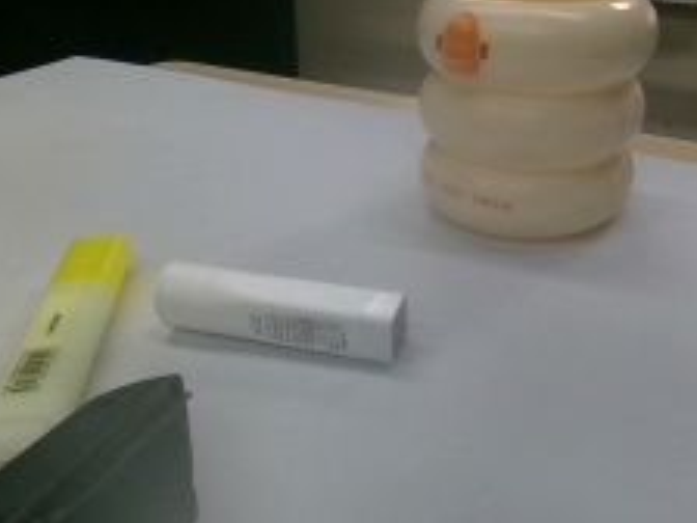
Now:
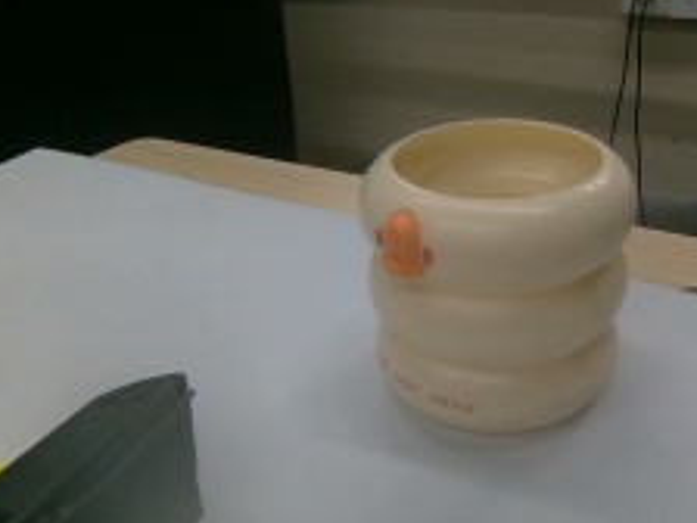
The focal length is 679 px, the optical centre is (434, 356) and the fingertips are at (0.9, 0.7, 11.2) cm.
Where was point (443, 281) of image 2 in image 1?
[492, 81]
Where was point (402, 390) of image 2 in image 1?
[445, 201]
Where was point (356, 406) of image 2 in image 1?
[398, 223]
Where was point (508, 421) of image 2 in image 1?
[540, 226]
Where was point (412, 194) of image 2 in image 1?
[469, 4]
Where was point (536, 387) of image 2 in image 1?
[567, 191]
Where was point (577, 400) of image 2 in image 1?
[600, 212]
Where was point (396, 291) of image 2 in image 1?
[449, 97]
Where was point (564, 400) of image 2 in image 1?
[590, 209]
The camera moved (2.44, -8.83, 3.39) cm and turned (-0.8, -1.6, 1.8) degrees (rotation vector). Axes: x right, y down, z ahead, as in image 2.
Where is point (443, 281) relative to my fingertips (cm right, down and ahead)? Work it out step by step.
Same point in image 1: (492, 81)
Lens distortion: small
Without the rotation = (492, 81) rotated by (0.8, 1.6, -1.8) degrees = (503, 67)
Shift in y = 67 - 281 = -214 px
Pixels from centre = 67 - 356 = -289 px
Depth = (focal length * move down - pixels from centre * move ahead) / shift = (679 * (-8.83) - (-289) * 3.39) / (-214) = (-5995.57 - (-979.71)) / (-214) = -5015.86 / (-214) = 23.4 cm
Right of the camera = (x - centre x) * depth / focal length = (443 - 434) * 23.4 / 679 = 0.3 cm
Down from the camera = (y - centre y) * depth / focal length = (281 - 356) * 23.4 / 679 = -2.6 cm
Offset = (right, down, depth) - fingertips = (0.3, -2.6, 23.4) - (0.9, 0.7, 11.2) = (-0.6, -3.3, 12.2) cm
Between the fingers? no
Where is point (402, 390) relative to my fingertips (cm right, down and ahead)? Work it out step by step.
Same point in image 1: (445, 201)
Lens distortion: small
Without the rotation = (445, 201) rotated by (0.8, 1.6, -1.8) degrees = (459, 190)
Shift in y = 190 - 390 = -200 px
Pixels from centre = 190 - 356 = -166 px
Depth = (focal length * move down - pixels from centre * move ahead) / shift = (679 * (-8.83) - (-166) * 3.39) / (-200) = (-5995.57 - (-562.74)) / (-200) = -5432.83 / (-200) = 27.2 cm
Right of the camera = (x - centre x) * depth / focal length = (402 - 434) * 27.2 / 679 = -1.3 cm
Down from the camera = (y - centre y) * depth / focal length = (390 - 356) * 27.2 / 679 = 1.4 cm
Offset = (right, down, depth) - fingertips = (-1.3, 1.4, 27.2) - (0.9, 0.7, 11.2) = (-2.2, 0.7, 16.0) cm
Between the fingers? no
